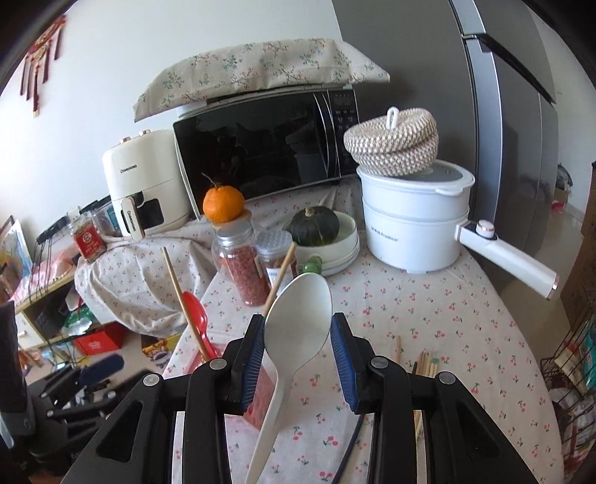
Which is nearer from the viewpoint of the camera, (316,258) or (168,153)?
(316,258)

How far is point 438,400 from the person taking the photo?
0.054 meters

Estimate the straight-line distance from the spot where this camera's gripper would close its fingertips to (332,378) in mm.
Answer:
188

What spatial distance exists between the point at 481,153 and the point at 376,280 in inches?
15.24

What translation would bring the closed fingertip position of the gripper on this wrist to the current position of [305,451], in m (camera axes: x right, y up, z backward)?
(0.006, -0.176, -0.063)

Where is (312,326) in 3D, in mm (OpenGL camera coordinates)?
(7, -36, -126)

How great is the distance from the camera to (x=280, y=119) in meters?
0.454

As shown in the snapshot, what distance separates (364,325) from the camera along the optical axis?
0.332m

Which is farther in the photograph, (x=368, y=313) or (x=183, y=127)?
(x=183, y=127)

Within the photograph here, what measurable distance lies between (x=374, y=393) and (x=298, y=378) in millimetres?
243

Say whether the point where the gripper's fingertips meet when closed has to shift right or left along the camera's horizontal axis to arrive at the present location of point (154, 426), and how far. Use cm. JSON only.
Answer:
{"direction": "left", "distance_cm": 4.3}

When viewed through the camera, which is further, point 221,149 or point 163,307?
point 163,307

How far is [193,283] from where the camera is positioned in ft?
1.929

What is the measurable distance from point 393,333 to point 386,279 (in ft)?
0.410

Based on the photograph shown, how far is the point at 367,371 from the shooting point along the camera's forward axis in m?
0.073

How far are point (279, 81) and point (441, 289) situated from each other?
1.767 ft

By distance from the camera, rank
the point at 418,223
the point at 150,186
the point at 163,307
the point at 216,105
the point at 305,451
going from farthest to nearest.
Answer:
the point at 163,307
the point at 150,186
the point at 216,105
the point at 418,223
the point at 305,451

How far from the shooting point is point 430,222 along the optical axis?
325mm

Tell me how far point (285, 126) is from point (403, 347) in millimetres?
505

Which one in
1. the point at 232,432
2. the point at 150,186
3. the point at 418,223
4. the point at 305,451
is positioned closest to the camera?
the point at 305,451

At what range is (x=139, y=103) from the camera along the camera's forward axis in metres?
0.288

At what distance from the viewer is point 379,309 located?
13.90 inches

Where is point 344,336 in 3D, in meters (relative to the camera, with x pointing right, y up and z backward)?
(0.019, -0.032, -0.094)

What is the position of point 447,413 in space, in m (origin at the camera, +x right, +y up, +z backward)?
(0.044, -0.044, -0.046)

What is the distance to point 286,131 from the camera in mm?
476

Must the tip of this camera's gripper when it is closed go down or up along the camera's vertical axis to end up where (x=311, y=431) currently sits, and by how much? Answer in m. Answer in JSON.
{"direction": "down", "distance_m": 0.161}

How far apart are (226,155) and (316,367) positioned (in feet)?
1.516
